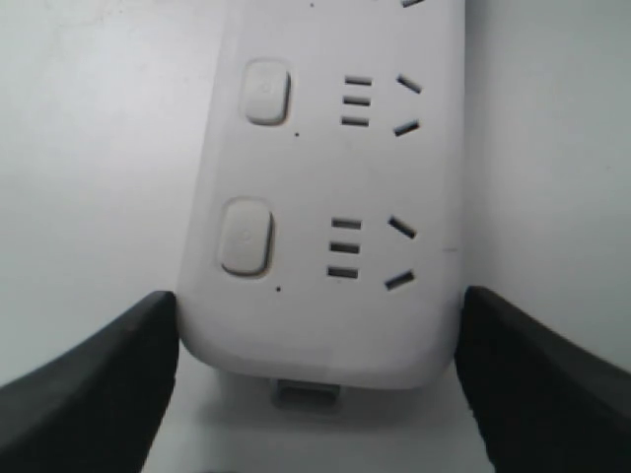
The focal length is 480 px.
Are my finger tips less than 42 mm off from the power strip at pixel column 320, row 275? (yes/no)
yes
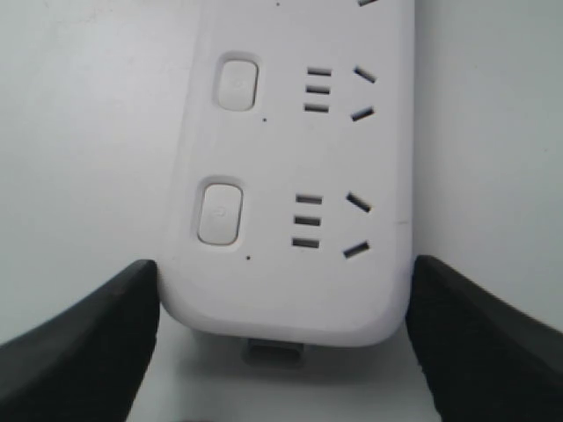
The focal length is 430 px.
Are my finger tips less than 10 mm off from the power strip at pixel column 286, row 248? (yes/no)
no
